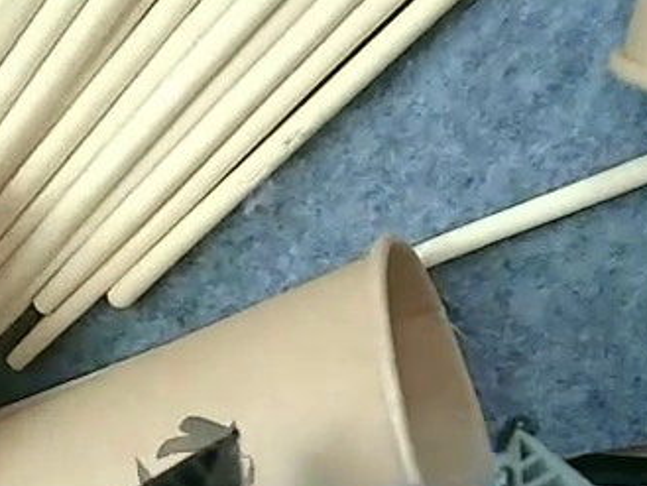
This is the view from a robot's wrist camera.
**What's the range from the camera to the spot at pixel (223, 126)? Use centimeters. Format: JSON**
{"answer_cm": 17.2}

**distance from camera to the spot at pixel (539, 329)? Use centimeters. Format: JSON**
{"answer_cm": 19.1}

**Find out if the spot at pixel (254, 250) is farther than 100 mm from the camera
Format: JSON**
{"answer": true}

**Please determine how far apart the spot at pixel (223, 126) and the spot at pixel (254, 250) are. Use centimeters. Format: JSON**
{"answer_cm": 2.8}

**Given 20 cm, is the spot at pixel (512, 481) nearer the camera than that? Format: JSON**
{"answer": true}

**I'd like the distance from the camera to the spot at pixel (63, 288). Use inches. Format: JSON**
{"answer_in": 7.3}

